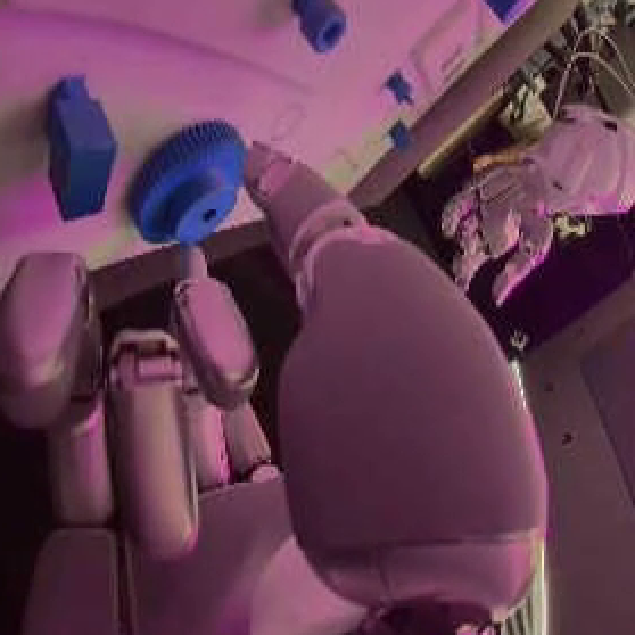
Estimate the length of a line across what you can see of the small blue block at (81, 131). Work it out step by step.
Physical span ≈ 3.1 cm
Edges: (78, 76), (86, 216)
Apparent span = sqrt((86 - 78)^2 + (216 - 76)^2) = 140 px
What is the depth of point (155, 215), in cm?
12.4
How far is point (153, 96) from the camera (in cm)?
8.8
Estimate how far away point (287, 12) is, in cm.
8.2
